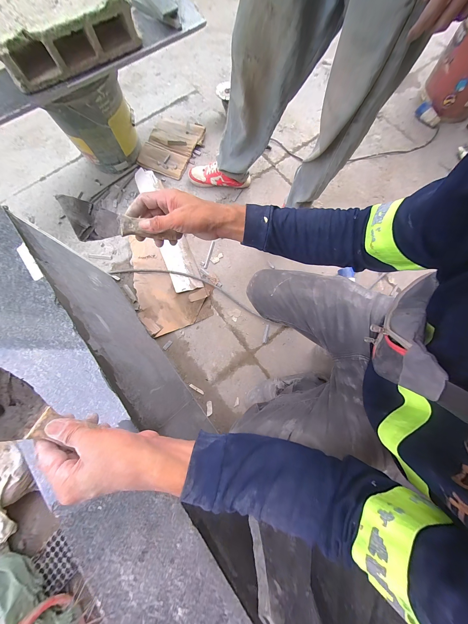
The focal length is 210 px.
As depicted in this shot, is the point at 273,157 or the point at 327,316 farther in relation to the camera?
the point at 273,157

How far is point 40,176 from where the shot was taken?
102.5cm

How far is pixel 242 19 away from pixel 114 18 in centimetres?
48.8

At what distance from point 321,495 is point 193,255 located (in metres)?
0.824

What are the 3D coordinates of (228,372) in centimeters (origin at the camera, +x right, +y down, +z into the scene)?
(-1.9, 21.9, 77.6)

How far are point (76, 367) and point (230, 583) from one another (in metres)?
0.414

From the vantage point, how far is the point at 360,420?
0.380 m

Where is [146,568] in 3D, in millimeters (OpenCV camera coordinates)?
(-130, 383, 319)

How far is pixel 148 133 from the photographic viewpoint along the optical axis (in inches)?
41.79

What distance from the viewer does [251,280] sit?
0.582 m

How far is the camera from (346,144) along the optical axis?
1.686 feet

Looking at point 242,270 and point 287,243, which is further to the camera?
point 242,270

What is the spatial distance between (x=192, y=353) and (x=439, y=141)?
1.503 m

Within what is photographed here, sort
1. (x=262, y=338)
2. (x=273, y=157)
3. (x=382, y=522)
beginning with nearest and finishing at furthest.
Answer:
(x=382, y=522) < (x=262, y=338) < (x=273, y=157)

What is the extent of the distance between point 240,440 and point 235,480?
0.155 feet

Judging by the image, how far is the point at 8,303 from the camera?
16.41 inches

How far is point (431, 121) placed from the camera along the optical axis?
1.017 m

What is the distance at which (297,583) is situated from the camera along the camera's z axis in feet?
1.238

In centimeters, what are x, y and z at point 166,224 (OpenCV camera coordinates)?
(-10.5, -13.5, 33.0)

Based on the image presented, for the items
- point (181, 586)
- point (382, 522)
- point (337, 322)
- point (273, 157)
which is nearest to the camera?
point (382, 522)

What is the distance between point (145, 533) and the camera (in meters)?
0.326

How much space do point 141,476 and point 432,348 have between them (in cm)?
34.8

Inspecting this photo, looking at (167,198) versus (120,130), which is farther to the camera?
(120,130)
